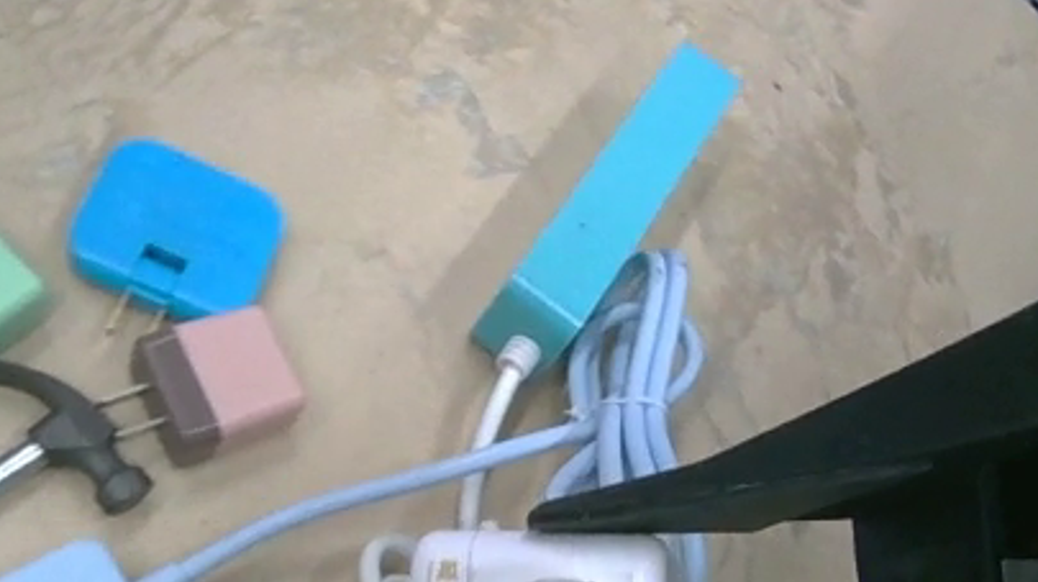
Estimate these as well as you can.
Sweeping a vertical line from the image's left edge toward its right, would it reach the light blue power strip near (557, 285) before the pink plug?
no
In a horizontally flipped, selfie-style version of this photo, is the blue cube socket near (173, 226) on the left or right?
right
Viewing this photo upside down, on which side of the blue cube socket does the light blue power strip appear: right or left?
left
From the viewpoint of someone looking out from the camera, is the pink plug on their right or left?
left
